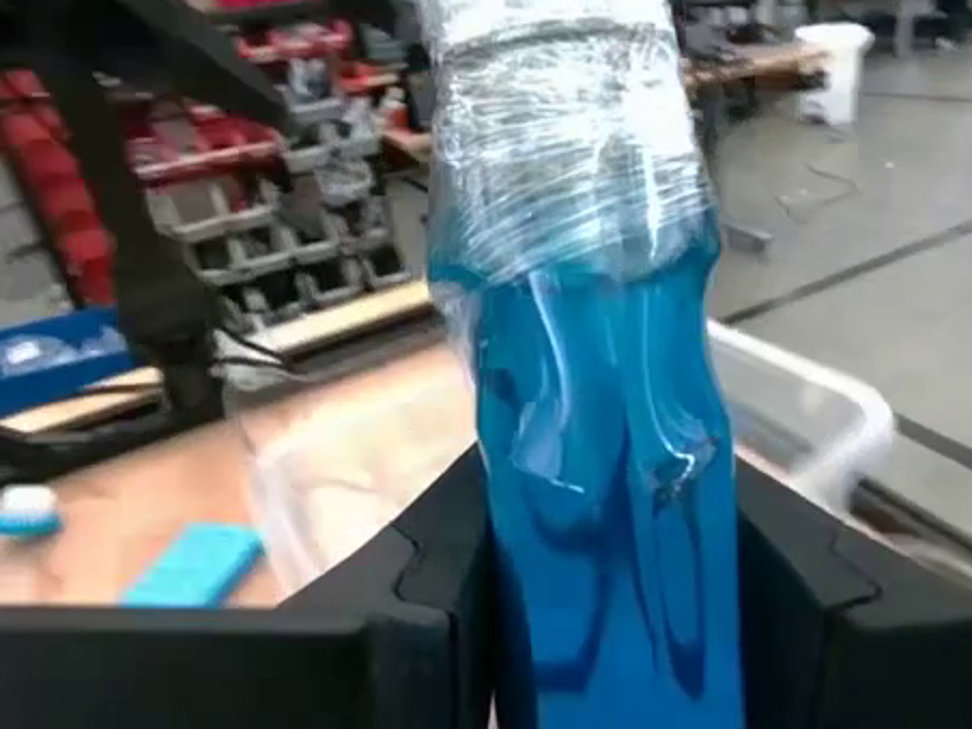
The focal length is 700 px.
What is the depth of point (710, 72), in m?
2.664
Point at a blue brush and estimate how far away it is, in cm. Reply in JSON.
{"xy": [24, 517], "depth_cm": 53.5}
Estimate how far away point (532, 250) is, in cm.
8.4
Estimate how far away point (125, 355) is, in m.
2.009
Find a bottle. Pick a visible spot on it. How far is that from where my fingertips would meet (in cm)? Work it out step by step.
Where the fingertips would meet: pixel (584, 465), depth ≈ 10.9 cm
Bottle: pixel (573, 235), depth ≈ 8.4 cm
Ahead = object depth - fingertip depth = 8.4 - 10.9 = -2.5 cm
Right of the fingertips ≈ -0.4 cm
Down from the fingertips ≈ -3.2 cm
Straight-line distance = sqrt(ahead^2 + right^2 + down^2) = sqrt((-2.5)^2 + (-0.4)^2 + (-3.2)^2) = 4.1 cm
